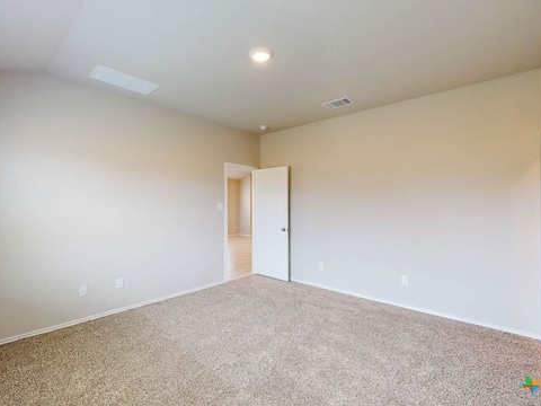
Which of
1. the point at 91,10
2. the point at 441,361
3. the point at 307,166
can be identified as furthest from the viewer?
the point at 307,166

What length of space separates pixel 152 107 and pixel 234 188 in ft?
24.1

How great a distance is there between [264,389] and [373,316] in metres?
1.83

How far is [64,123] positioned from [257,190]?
3113 mm

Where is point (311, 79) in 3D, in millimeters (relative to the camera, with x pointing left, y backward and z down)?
(-417, -2961, -1297)

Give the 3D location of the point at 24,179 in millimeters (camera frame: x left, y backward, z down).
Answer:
(2412, -2526, -227)

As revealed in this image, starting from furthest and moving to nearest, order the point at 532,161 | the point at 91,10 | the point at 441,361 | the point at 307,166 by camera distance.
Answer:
the point at 307,166
the point at 532,161
the point at 441,361
the point at 91,10

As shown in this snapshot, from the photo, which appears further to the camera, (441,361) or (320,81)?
(320,81)

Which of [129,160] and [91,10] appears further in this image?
[129,160]

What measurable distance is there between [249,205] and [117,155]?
7.63m

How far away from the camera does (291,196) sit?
4.82m

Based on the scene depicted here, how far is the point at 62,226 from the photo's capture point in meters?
2.79

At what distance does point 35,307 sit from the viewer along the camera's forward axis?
2.59m

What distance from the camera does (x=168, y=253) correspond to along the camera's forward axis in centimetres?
376

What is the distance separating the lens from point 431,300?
11.5 ft

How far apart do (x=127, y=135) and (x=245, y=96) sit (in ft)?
5.03

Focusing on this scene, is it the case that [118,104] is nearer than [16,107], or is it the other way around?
[16,107]

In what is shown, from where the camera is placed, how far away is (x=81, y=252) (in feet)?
9.64

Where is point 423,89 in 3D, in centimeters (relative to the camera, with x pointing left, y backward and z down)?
(-172, -332, -129)

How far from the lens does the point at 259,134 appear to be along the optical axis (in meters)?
5.23

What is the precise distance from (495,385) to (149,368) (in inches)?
102

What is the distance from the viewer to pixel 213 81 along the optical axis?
293 cm

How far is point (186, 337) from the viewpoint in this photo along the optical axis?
8.76 ft
